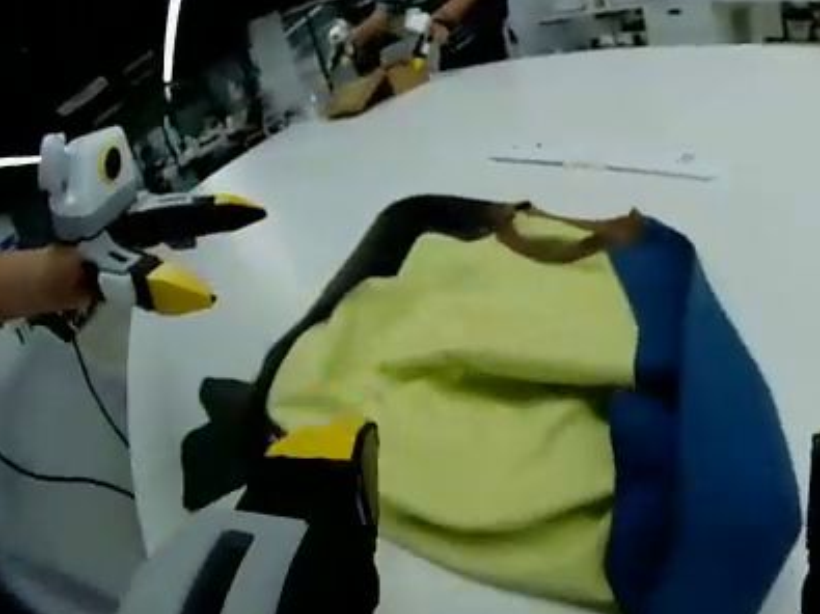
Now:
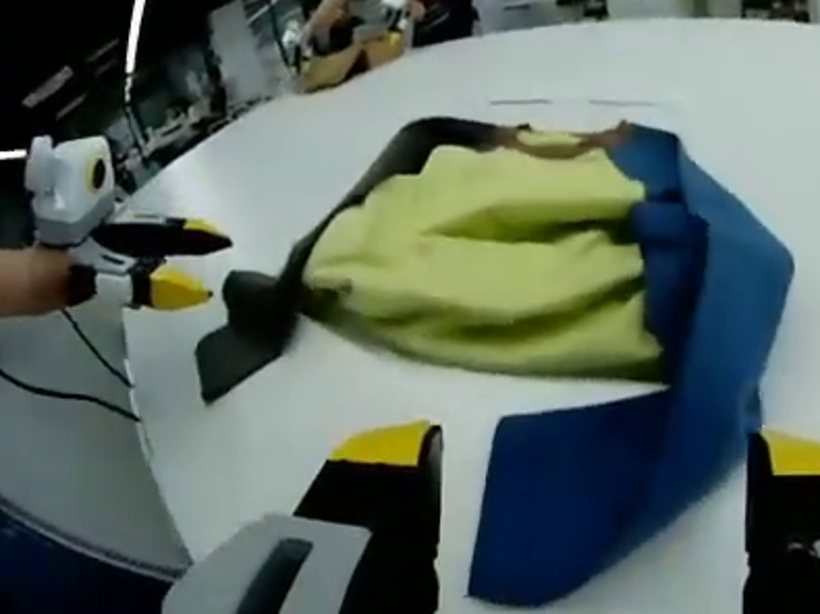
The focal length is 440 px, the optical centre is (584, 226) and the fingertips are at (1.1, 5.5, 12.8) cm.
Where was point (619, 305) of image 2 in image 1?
[587, 524]
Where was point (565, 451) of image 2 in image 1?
out of view
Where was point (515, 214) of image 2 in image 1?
[485, 362]
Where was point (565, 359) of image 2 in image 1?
[521, 582]
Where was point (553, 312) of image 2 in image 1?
[505, 530]
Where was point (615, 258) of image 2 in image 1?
[586, 458]
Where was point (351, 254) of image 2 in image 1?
[306, 394]
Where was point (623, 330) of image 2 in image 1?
[584, 564]
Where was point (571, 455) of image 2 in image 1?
out of view
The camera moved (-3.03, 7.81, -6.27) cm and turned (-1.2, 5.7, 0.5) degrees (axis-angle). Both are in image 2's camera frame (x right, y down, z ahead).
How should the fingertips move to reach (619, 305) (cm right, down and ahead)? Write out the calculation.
Match in image 1: (587, 524)
Lens distortion: too large to triangulate
Depth ≈ 20.9 cm
Right of the camera = (x - centre x) · depth / focal length = (619 - 584) · 20.9 / 440 = 1.7 cm
Down from the camera = (y - centre y) · depth / focal length = (305 - 226) · 20.9 / 440 = 3.8 cm
Offset = (right, down, depth) - fingertips = (1.7, 3.8, 20.9) - (1.1, 5.5, 12.8) = (0.6, -1.7, 8.1) cm
If I closed now, would that point be between the fingertips? no
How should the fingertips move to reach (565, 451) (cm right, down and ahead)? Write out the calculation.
Match in image 1: out of view, so can't triangulate
Depth ≈ 15.8 cm
Right of the camera ≈ -0.7 cm
Down from the camera ≈ 8.9 cm
Offset = (right, down, depth) - fingertips = (-0.7, 8.9, 15.8) - (1.1, 5.5, 12.8) = (-1.8, 3.4, 3.0) cm
If I closed now, would that point be between the fingertips? no
